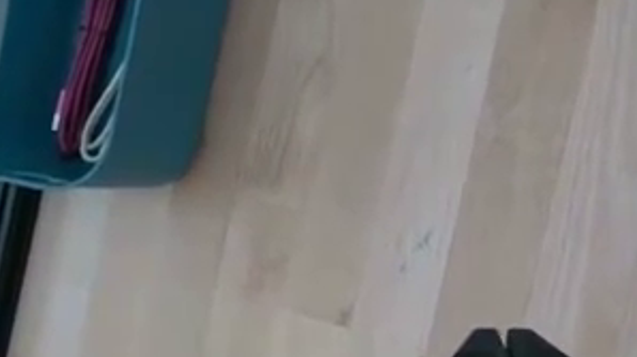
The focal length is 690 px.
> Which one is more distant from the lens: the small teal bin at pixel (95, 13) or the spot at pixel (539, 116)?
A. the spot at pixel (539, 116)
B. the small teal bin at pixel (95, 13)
B
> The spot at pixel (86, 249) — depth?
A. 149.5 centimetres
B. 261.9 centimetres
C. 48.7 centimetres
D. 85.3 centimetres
C
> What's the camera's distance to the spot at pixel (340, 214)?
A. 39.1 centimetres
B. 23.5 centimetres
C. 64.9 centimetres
A
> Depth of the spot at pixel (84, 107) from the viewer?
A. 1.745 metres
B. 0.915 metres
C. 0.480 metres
C
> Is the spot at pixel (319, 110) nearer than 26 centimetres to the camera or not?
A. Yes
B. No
B
